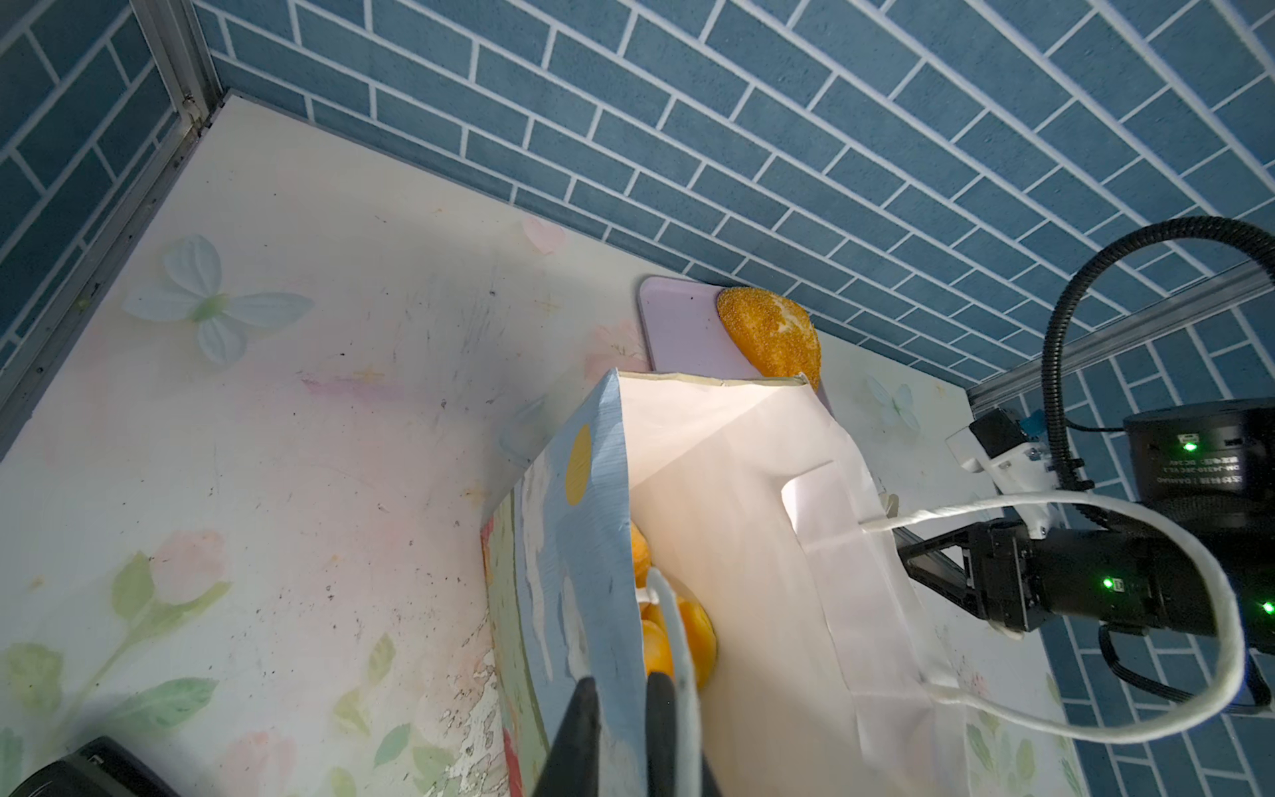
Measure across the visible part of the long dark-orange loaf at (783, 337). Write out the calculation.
True size: about 12.5 cm
Edge pixels: (722, 322), (819, 346)
Size in pixels = sqrt((819 - 722)^2 + (346 - 322)^2) = 100 px
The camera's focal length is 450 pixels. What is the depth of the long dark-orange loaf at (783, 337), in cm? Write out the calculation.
Depth = focal length * true size / size in pixels = 450 * 12.5 / 100 = 56.2 cm
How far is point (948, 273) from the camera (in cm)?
61.4
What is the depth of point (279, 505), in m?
0.326
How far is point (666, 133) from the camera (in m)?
0.464
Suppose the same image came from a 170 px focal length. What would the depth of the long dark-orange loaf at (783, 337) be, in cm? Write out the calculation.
Depth = focal length * true size / size in pixels = 170 * 12.5 / 100 = 21.2 cm
